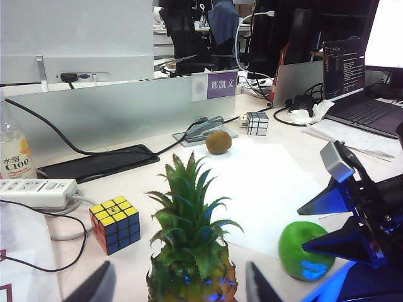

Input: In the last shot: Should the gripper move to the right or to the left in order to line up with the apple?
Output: right
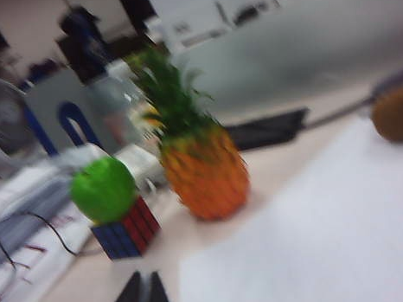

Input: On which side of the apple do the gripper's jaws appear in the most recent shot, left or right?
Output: right
